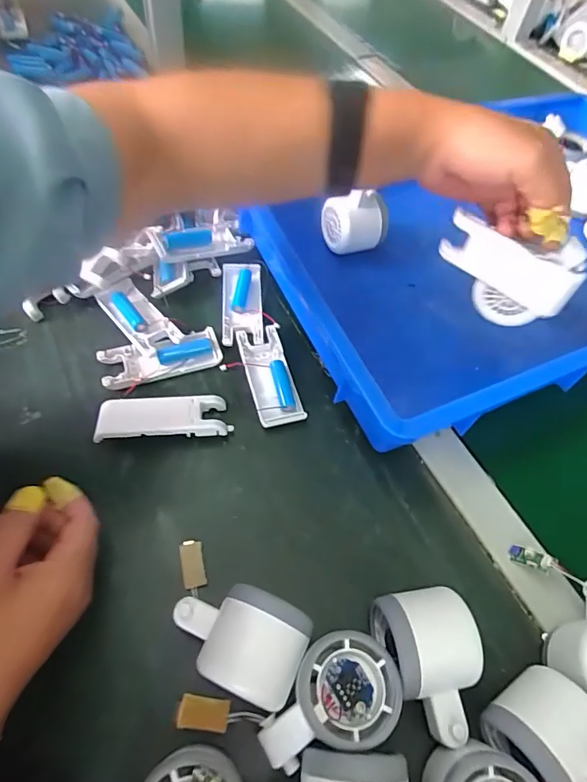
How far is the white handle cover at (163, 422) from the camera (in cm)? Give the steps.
Edges: (93, 433), (233, 426)
Real span ≈ 11.9 cm
Apparent span = √((233 - 93)² + (433 - 426)²) = 140 px
Focal length ≈ 460 px
Distance = focal length × real span / apparent span = 460 × 11.9 / 140 = 39.1 cm
